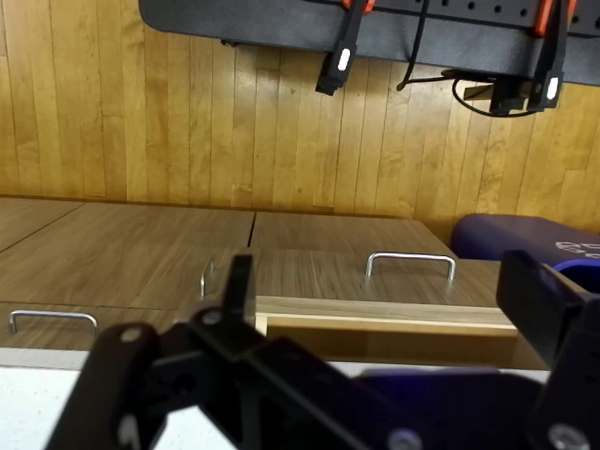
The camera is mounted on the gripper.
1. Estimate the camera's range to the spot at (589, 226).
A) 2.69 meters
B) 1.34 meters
B)
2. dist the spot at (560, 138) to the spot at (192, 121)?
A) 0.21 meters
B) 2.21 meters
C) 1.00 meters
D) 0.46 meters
C)
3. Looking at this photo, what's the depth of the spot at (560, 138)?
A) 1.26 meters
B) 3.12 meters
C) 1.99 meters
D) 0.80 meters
A)
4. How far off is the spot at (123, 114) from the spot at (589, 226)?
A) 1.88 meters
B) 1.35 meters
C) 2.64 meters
B)
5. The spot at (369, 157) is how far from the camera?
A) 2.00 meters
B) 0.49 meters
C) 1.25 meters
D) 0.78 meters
C)
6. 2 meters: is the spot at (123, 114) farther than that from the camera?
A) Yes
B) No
B)
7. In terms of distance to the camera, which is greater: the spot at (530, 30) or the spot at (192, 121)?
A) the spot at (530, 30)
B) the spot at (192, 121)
B)
